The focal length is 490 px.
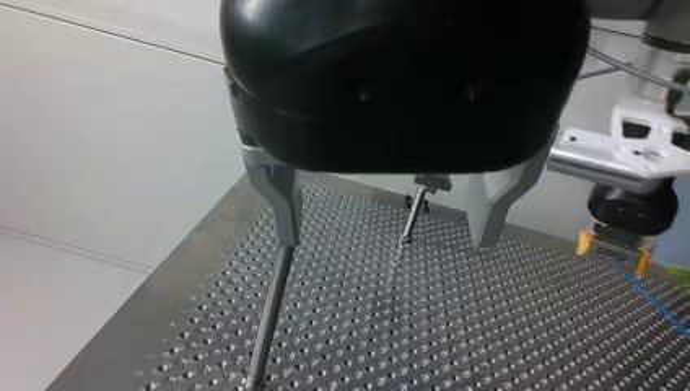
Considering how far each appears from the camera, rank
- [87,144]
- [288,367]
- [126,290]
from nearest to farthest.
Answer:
[288,367], [87,144], [126,290]

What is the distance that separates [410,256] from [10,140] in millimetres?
1290

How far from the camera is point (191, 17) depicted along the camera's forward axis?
4.394 ft

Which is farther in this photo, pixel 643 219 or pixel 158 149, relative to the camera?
pixel 158 149

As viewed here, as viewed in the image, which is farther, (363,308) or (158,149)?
(158,149)

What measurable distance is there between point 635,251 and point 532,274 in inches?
8.36

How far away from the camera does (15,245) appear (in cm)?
147.8

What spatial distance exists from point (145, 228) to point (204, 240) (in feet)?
3.285

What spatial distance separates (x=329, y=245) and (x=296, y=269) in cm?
7.7

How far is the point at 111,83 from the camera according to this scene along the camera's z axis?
126.7 centimetres

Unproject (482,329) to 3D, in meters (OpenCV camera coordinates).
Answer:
(0.141, 0.127, 0.530)

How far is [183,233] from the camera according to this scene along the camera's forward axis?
144.3 centimetres

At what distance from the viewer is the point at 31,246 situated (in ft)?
4.897

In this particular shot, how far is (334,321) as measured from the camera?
18.95 inches

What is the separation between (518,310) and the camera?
0.584m

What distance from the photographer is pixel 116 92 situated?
127.5cm

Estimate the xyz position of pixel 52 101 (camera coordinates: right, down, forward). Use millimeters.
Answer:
(-786, -288, 1310)

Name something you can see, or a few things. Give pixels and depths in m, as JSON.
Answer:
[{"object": "upright post", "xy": [414, 215], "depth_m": 0.664}]
